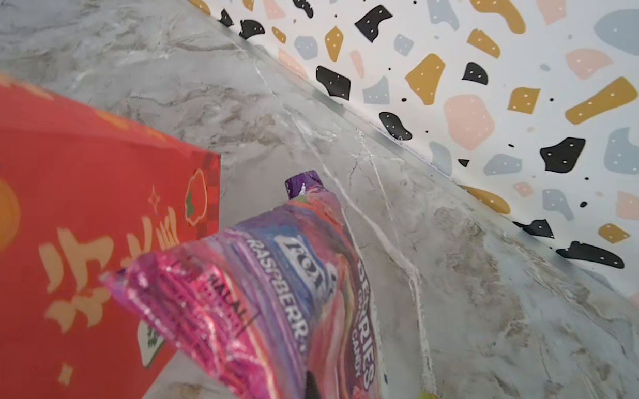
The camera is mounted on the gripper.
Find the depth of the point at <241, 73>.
About 0.451 m

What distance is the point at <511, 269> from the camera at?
About 0.372 m

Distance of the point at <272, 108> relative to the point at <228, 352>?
About 0.386 m

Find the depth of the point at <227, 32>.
About 0.503 m

